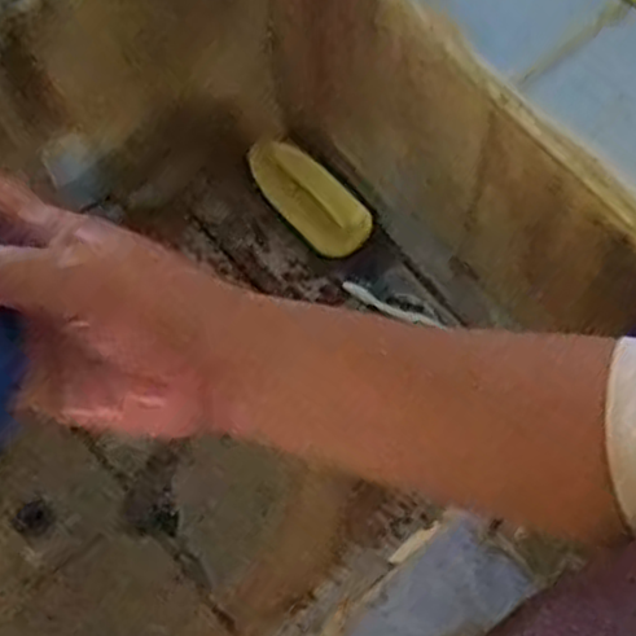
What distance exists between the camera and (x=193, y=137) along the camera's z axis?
2.896ft

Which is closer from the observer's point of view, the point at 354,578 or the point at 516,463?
the point at 516,463

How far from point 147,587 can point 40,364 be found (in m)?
0.443

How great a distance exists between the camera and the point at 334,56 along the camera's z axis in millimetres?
762

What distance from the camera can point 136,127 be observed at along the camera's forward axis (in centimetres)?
83.0

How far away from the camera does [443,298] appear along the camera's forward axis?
2.817 ft

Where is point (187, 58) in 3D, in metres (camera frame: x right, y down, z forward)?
(-0.108, -0.215, 0.839)

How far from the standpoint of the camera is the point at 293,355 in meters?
0.367

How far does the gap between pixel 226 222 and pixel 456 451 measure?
0.554m

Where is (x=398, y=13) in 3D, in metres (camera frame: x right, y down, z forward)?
(0.053, -0.197, 0.647)

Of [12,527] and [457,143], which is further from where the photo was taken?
[12,527]

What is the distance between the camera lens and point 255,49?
83.1cm

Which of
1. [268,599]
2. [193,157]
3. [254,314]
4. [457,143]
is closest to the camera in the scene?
[254,314]

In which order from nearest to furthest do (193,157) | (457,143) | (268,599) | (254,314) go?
(254,314)
(457,143)
(268,599)
(193,157)

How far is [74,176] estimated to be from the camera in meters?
0.806

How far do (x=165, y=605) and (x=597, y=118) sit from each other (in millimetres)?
482

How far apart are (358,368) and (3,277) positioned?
5.14 inches

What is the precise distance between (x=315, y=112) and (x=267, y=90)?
5.3cm

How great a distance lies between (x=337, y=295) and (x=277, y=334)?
500mm

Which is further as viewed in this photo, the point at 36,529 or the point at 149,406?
the point at 36,529

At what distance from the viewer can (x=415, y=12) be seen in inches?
24.78

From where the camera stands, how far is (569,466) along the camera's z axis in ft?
1.191

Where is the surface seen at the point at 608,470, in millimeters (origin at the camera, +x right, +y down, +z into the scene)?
(110, 58, 357)
